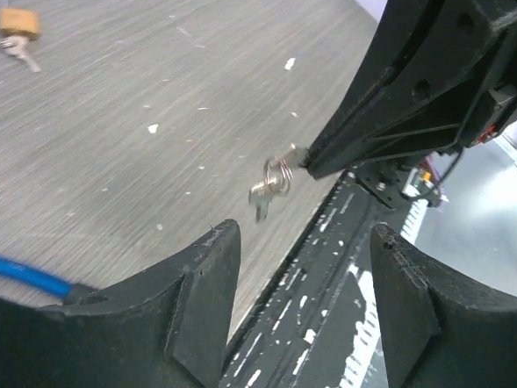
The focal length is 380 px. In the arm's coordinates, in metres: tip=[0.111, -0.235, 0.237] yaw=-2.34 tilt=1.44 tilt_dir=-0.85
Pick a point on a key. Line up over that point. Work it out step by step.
Key: pixel (13, 43)
Spot straight below the gripper: (170, 322)
Gap right in the picture ≈ -0.189 m
Gap up in the picture ≈ 0.228 m
Picture right, in the arm's axes = (cos(yaw), sin(yaw)) = (cos(-2.34), sin(-2.34)) = (-0.696, -0.718)
Picture up, in the arm's axes = (-sin(yaw), cos(yaw)) = (0.718, -0.696)
Move = gap right × picture right + gap up × picture up = -0.189 × (-0.696, -0.718) + 0.228 × (0.718, -0.696) = (0.295, -0.023) m
Target = tip + move = (0.111, -0.235) + (0.295, -0.023) = (0.406, -0.258) m
Distance to move = √(0.295² + (-0.023)²) = 0.296 m
Lined up before moving (within 0.02 m)? 0.296 ≥ 0.02, so no
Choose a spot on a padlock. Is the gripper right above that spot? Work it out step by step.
Padlock: pixel (16, 19)
Spot straight below the gripper: (170, 322)
Gap right in the picture ≈ -0.192 m
Gap up in the picture ≈ 0.247 m
Picture right, in the arm's axes = (cos(yaw), sin(yaw)) = (cos(-2.34), sin(-2.34)) = (-0.696, -0.718)
Picture up, in the arm's axes = (-sin(yaw), cos(yaw)) = (0.718, -0.696)
Move = gap right × picture right + gap up × picture up = -0.192 × (-0.696, -0.718) + 0.247 × (0.718, -0.696) = (0.311, -0.034) m
Target = tip + move = (0.111, -0.235) + (0.311, -0.034) = (0.422, -0.269) m
Distance to move = √(0.311² + (-0.034)²) = 0.313 m
Lined up (within 0.02 m)? 0.313 ≥ 0.02, so no
